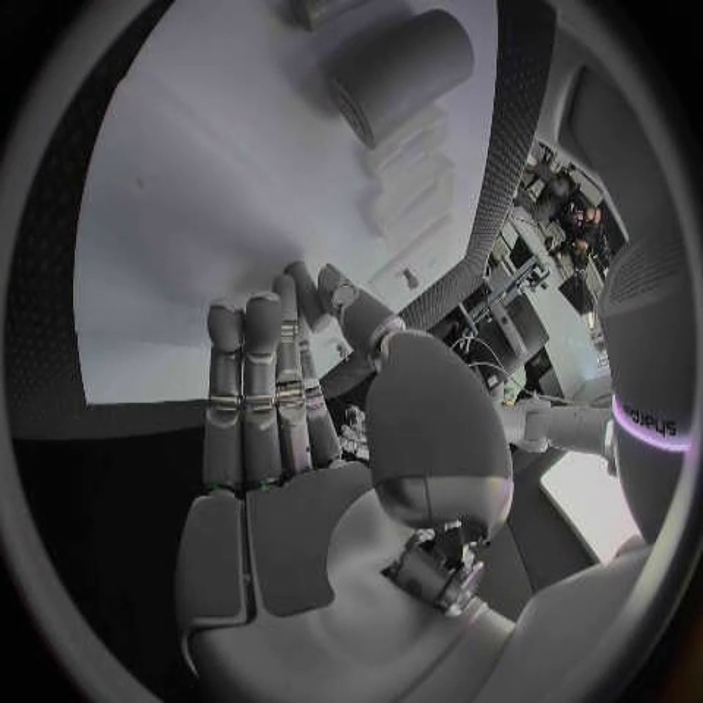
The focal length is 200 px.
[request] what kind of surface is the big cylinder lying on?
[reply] a pale, flat tabletop
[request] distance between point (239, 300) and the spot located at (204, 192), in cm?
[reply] 7.2
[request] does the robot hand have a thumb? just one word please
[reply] yes
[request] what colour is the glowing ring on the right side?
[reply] the glowing ring is a light purple.
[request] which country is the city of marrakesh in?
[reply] marrakesh is in morocco.
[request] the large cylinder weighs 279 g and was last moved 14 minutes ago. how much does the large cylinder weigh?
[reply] 279 g
